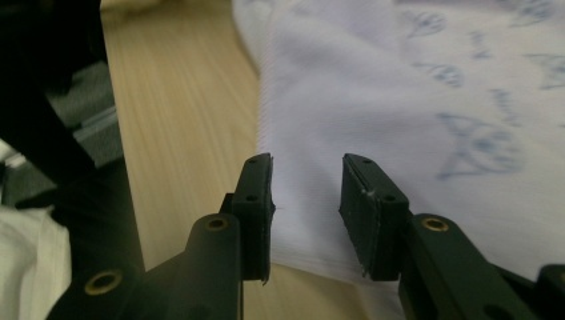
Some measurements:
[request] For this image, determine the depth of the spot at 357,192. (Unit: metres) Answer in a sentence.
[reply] In this image, the depth of the spot at 357,192 is roughly 0.086 metres.
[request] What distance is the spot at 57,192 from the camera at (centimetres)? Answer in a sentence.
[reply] The spot at 57,192 is at a depth of 29.4 centimetres.
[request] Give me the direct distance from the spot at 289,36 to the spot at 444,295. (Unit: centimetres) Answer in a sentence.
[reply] The segment joining the spot at 289,36 and the spot at 444,295 has a length of 19.2 centimetres.
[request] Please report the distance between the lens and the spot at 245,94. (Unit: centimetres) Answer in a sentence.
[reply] The spot at 245,94 is at a depth of 20.4 centimetres.
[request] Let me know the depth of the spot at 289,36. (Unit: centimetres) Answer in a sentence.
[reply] The spot at 289,36 appears at a camera distance of 20.5 centimetres.
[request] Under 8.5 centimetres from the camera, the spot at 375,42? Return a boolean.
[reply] False
